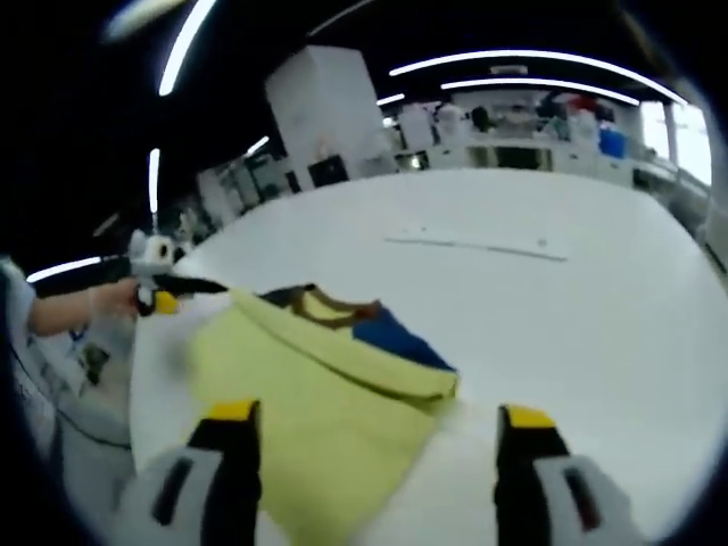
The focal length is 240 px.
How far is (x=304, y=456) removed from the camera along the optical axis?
0.146 meters

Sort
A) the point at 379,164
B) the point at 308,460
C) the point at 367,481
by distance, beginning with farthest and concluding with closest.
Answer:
the point at 379,164 > the point at 308,460 > the point at 367,481

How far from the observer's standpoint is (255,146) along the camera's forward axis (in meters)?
4.271

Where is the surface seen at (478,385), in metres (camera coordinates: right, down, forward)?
(0.081, 0.071, 0.165)

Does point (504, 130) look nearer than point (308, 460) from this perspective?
No

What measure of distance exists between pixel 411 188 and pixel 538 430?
742mm

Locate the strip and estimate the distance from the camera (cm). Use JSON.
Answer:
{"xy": [514, 251], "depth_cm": 28.8}

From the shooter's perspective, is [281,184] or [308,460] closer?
[308,460]

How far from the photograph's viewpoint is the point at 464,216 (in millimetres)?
420

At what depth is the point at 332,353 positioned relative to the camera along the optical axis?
8.55 inches

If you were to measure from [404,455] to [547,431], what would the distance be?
98 millimetres

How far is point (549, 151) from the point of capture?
134.9 centimetres

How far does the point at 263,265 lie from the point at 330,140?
97.70 inches

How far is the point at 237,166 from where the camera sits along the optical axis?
4.624 metres

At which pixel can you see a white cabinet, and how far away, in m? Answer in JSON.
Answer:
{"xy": [323, 113], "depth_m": 2.105}

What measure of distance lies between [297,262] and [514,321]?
1.290 ft

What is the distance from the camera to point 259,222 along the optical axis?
1007mm

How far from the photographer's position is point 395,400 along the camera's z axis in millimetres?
167

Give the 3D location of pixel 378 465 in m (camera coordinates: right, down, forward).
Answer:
(0.002, 0.115, 0.130)
